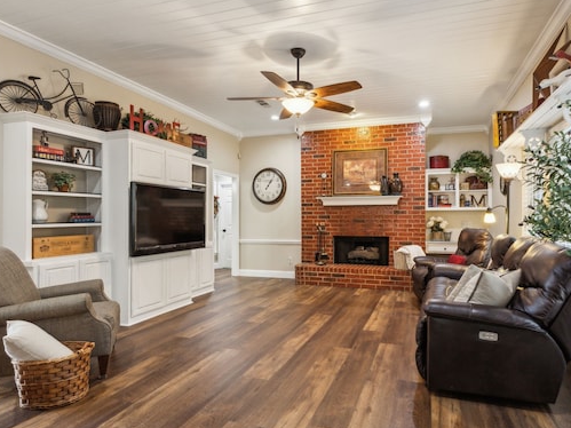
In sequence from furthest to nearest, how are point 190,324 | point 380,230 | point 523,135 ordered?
point 380,230 → point 190,324 → point 523,135

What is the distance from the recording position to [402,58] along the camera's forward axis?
3.80 metres

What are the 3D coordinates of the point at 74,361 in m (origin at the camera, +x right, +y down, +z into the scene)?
(-1.28, 0.90, 2.36)

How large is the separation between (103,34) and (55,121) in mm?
907

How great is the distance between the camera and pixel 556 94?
226 cm

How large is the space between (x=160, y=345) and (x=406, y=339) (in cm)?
224

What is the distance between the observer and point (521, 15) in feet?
9.45

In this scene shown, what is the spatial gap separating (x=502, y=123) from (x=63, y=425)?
479 cm

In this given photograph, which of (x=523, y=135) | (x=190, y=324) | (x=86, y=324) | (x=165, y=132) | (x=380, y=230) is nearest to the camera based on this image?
(x=86, y=324)

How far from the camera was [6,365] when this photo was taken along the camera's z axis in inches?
98.7

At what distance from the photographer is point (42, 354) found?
2.31 meters

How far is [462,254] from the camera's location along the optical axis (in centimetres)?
488

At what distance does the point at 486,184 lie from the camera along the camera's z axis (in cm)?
611

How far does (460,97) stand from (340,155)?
2158mm

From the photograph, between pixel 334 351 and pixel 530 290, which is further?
pixel 334 351

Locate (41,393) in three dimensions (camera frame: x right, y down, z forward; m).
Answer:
(-1.43, 1.06, 2.29)

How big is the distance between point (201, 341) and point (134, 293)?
45.0 inches

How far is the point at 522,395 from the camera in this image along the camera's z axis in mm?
2058

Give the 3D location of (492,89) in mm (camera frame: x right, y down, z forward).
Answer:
(2682, -1603, 4604)

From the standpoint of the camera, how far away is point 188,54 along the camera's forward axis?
152 inches

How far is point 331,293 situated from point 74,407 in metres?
3.71

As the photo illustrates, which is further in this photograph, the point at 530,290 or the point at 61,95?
the point at 61,95

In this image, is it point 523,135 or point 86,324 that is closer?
point 86,324
